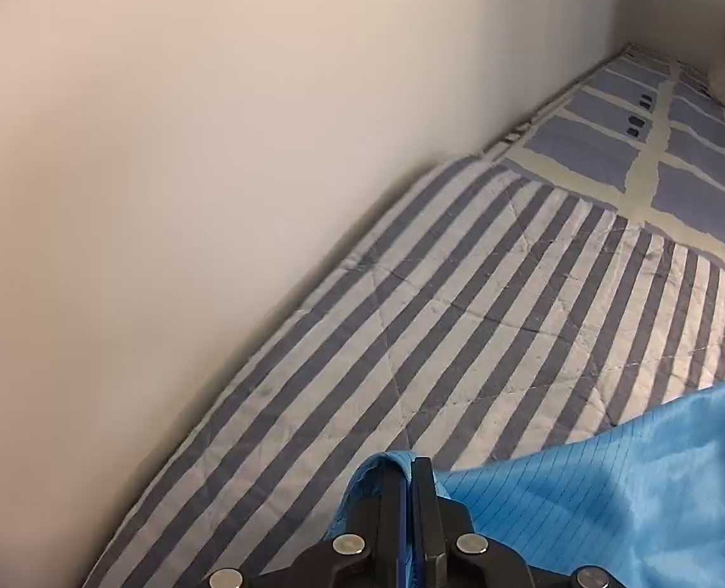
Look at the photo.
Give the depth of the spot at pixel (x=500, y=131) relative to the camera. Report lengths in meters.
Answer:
It's 0.438 m away.
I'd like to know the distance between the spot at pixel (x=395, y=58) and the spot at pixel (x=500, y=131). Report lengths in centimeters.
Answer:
About 23.2 cm, straight-line.
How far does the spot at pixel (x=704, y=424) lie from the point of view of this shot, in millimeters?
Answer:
Approximately 143 mm.
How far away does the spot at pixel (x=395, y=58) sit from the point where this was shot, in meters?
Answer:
About 0.258 m.
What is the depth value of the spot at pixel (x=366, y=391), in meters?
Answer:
Somewhere near 0.193 m.
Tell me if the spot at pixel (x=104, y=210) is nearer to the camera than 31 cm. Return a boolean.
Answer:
True
